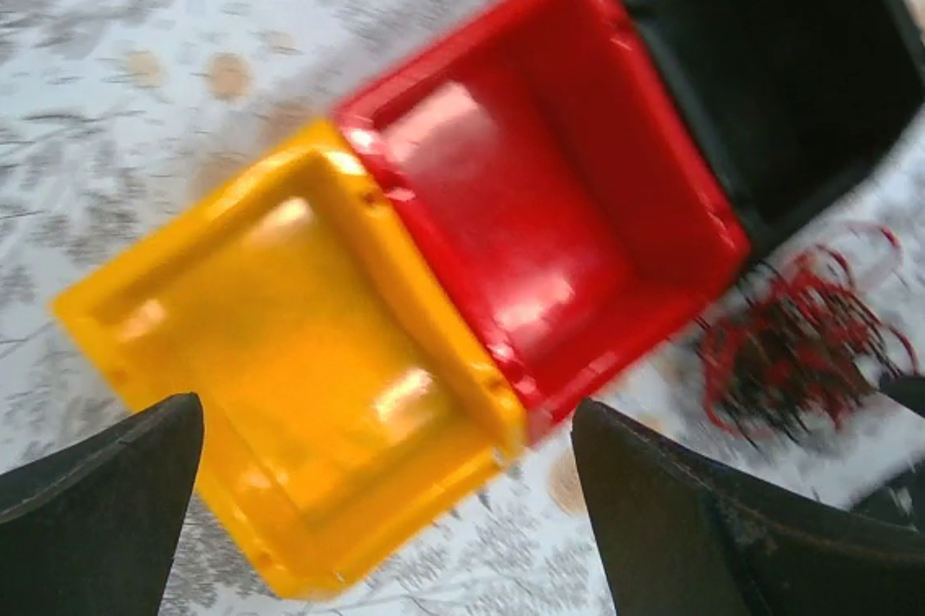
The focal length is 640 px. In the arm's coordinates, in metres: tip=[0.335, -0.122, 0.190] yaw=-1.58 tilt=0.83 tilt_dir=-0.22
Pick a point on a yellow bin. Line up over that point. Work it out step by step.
Yellow bin: at (285, 301)
Going straight down, the gripper lands at: (316, 348)
Error right in the picture ≈ -0.015 m
Error up in the picture ≈ 0.023 m
Picture right, in the arm's axes = (cos(yaw), sin(yaw)) = (cos(-1.58), sin(-1.58)) = (-0.009, -1.000)
Picture up, in the arm's axes = (-sin(yaw), cos(yaw)) = (1.000, -0.009)
Move = error right × picture right + error up × picture up = -0.015 × (-0.009, -1.000) + 0.023 × (1.000, -0.009) = (0.023, 0.015) m
New position = tip + move = (0.335, -0.122) + (0.023, 0.015) = (0.358, -0.107) m
Distance to move = √(0.023² + 0.015²) = 0.027 m
Lined up already (within 0.02 m)? 0.027 ≥ 0.02, so no
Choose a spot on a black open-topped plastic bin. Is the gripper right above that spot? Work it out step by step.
Black open-topped plastic bin: at (784, 44)
Going straight down, the gripper lands at: (316, 348)
Error right in the picture ≈ 0.238 m
Error up in the picture ≈ 0.155 m
Picture right, in the arm's axes = (cos(yaw), sin(yaw)) = (cos(-1.58), sin(-1.58)) = (-0.009, -1.000)
Picture up, in the arm's axes = (-sin(yaw), cos(yaw)) = (1.000, -0.009)
Move = error right × picture right + error up × picture up = 0.238 × (-0.009, -1.000) + 0.155 × (1.000, -0.009) = (0.153, -0.239) m
New position = tip + move = (0.335, -0.122) + (0.153, -0.239) = (0.488, -0.361) m
Distance to move = √(0.153² + (-0.239)²) = 0.284 m
Lined up (within 0.02 m)? 0.284 ≥ 0.02, so no
